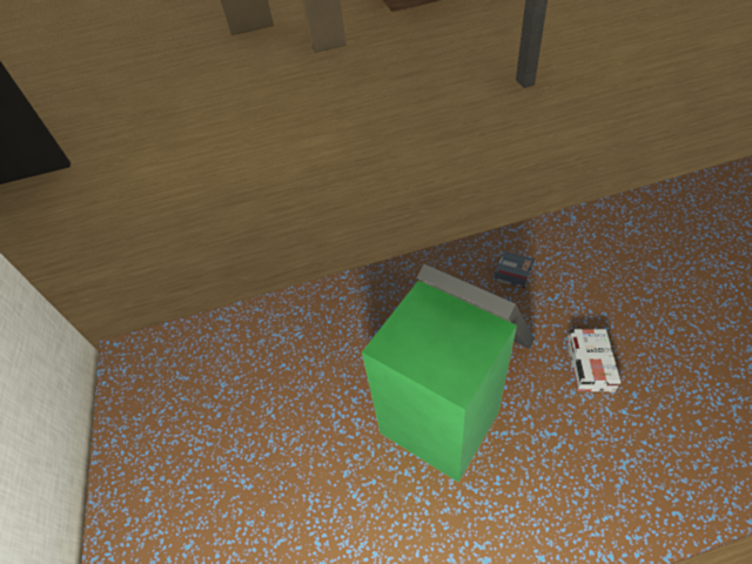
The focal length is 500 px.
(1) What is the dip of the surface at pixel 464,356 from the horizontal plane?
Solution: 0°.
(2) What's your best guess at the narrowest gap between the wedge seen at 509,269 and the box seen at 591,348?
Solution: 10.1 centimetres.
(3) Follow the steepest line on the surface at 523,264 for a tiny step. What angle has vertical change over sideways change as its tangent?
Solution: 18°.
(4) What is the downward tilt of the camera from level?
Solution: 50°.
